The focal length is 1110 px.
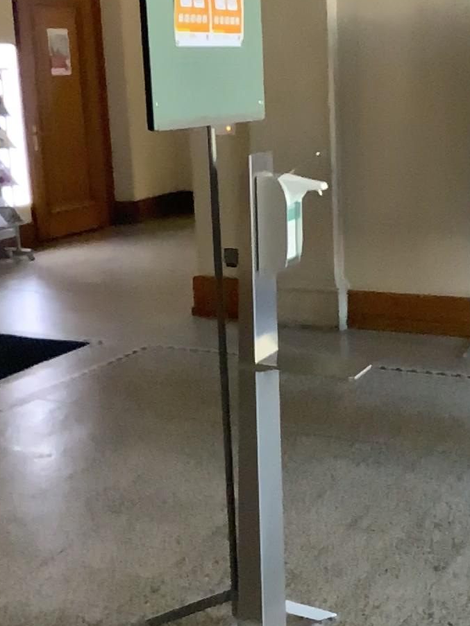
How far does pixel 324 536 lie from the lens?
12.0 feet

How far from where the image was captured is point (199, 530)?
378 centimetres

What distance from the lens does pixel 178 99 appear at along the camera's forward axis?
272 cm

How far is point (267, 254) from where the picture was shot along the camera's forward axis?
104 inches

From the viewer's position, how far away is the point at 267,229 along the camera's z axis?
8.66 feet

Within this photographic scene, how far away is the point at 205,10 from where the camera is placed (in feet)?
8.78

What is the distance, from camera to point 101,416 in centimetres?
500

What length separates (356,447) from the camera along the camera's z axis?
4.44 metres
